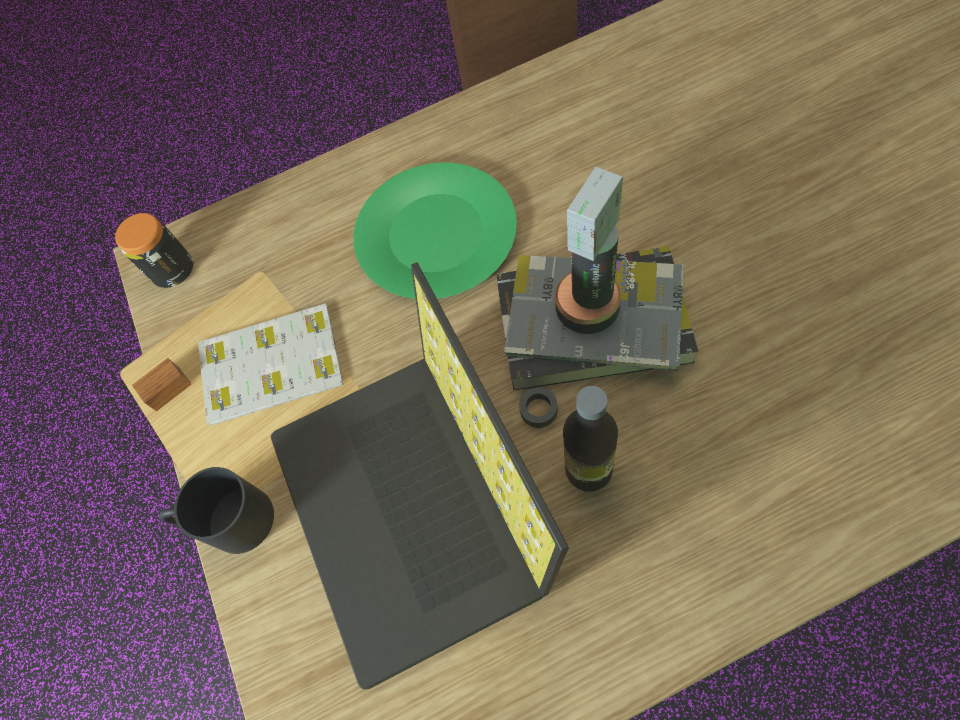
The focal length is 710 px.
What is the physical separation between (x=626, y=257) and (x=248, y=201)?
2.036 ft

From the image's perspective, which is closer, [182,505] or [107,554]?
[182,505]

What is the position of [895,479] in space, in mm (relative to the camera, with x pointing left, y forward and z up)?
(-498, 855, -143)

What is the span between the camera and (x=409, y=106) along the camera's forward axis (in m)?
2.45

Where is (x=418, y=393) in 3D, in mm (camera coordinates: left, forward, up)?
(83, 967, -45)

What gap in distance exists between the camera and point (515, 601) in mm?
837

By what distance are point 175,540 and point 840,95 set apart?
180.2cm

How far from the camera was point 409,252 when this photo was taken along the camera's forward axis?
108.0 cm

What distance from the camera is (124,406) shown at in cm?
207.6

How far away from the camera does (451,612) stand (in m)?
0.84

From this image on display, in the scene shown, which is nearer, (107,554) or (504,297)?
(504,297)

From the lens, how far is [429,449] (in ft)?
3.05

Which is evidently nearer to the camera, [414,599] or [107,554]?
[414,599]

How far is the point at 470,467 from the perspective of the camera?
36.00 inches

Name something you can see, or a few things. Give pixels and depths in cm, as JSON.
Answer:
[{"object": "laptop", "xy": [418, 507], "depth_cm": 89.9}, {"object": "bottle", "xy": [590, 441], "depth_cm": 75.1}]

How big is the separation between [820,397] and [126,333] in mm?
1988

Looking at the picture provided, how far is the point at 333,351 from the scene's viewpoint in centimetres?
101.6

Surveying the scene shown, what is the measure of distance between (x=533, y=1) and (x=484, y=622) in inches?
73.31
